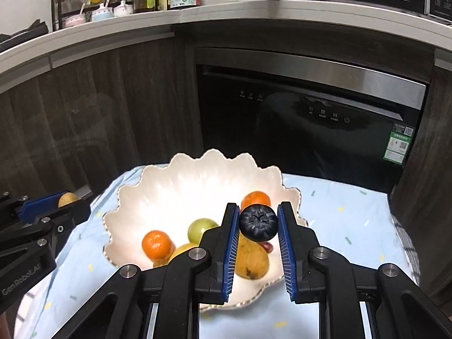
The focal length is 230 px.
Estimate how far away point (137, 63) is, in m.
0.51
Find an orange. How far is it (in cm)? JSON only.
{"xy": [255, 197], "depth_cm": 33.8}
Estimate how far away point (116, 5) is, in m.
0.60
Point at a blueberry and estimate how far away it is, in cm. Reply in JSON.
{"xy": [259, 222], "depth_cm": 11.3}
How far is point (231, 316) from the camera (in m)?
0.23
